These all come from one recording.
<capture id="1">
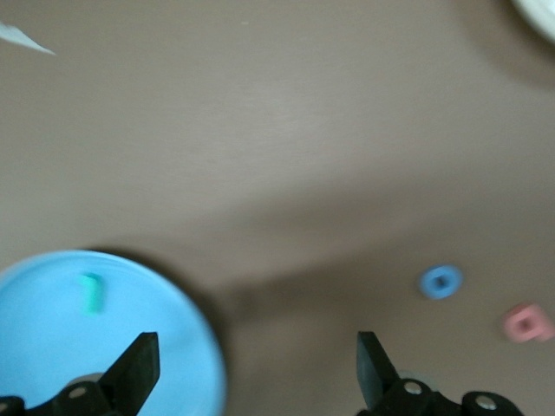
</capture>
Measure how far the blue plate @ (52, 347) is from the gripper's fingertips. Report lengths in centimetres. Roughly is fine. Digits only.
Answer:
21
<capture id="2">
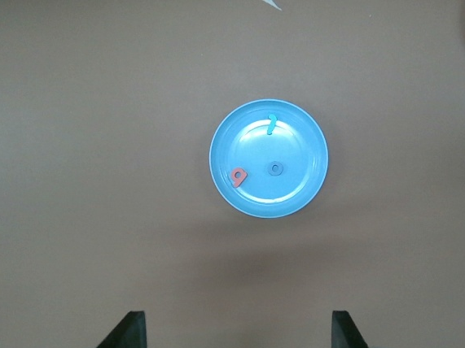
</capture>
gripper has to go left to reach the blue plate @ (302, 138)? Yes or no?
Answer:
No.
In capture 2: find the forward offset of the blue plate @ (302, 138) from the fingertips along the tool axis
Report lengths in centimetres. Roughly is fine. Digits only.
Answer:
38
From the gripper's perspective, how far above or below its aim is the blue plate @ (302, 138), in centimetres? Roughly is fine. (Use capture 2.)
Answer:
up by 13
